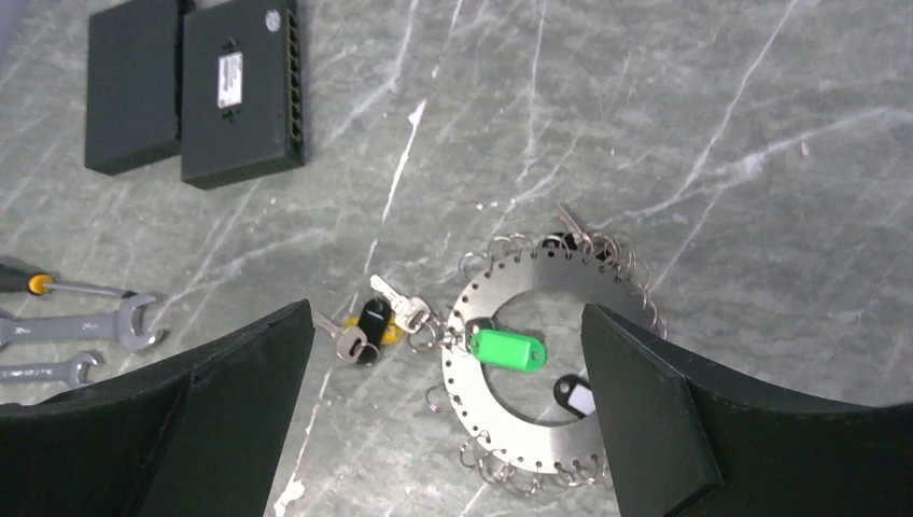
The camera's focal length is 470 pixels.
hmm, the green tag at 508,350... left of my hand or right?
right
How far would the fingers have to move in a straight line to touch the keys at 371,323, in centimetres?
19.3
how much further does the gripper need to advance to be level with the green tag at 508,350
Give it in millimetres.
67
